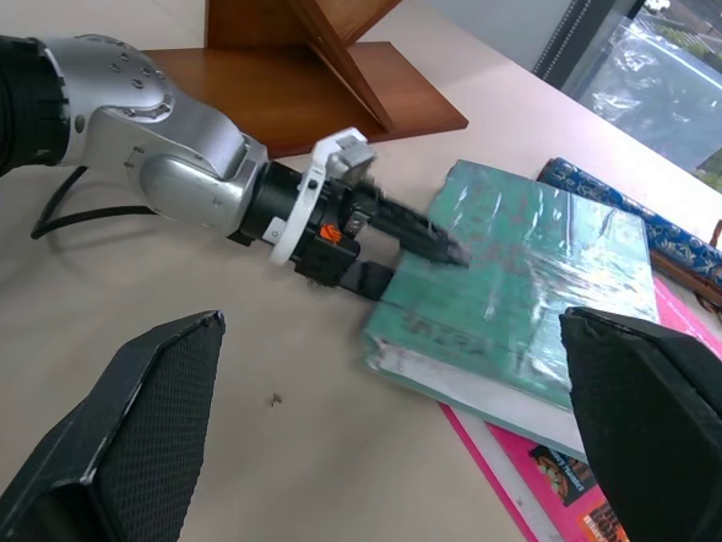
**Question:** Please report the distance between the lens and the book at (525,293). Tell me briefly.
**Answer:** Somewhere near 31.4 centimeters.

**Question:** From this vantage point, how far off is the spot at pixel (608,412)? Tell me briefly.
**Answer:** Approximately 8.2 centimeters.

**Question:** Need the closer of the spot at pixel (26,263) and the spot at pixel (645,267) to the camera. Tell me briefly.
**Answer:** The closer one is the spot at pixel (26,263).

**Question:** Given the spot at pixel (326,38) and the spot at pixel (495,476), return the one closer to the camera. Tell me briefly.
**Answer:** The spot at pixel (495,476) is in front.

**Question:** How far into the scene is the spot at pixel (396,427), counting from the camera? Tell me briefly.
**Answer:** The camera is 28.2 centimeters from the spot at pixel (396,427).

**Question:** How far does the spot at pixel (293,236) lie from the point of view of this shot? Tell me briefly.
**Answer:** 26.4 centimeters or so.

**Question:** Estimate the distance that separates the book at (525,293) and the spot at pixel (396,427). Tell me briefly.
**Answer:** Roughly 11.9 centimeters in a straight line.

